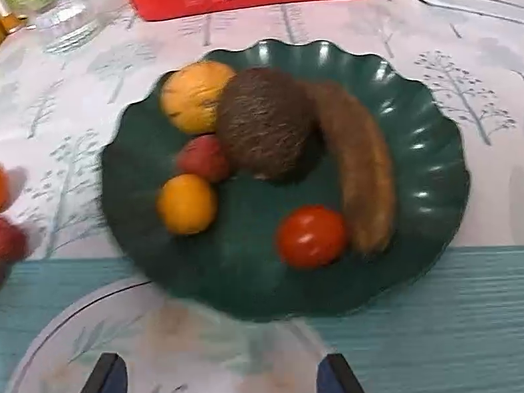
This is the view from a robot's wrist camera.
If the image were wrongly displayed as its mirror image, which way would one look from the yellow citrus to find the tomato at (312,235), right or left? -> left
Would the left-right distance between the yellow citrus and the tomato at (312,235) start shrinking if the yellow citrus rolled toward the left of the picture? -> no
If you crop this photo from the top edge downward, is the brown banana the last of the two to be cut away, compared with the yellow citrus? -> yes
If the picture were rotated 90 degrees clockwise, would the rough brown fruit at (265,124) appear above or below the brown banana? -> above
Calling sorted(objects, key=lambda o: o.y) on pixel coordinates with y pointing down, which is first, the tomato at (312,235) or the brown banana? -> the brown banana
